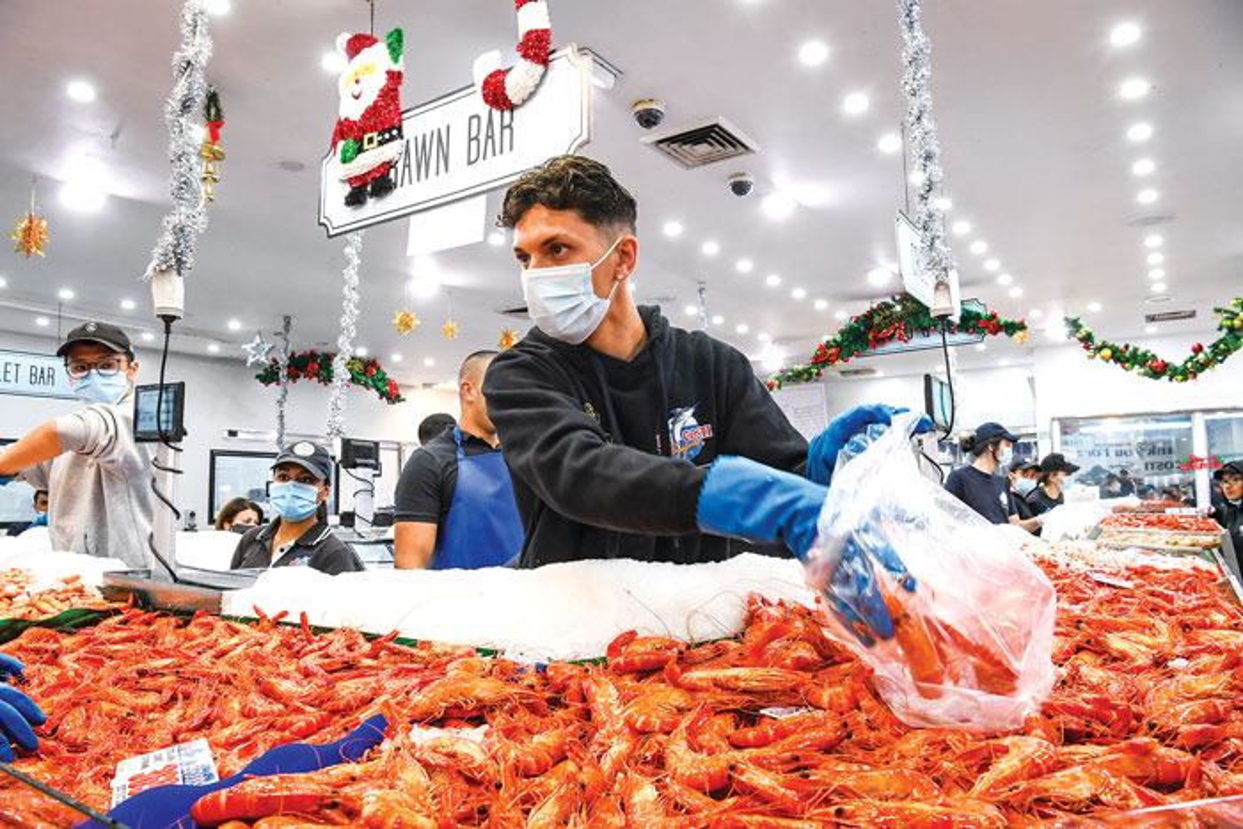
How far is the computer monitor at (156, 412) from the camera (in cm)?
228.5
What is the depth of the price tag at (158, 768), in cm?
86.8
